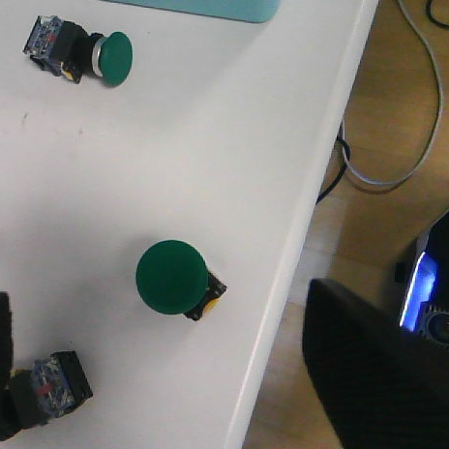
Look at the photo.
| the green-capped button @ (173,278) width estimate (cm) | 3.8 |
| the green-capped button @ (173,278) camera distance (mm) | 242 |
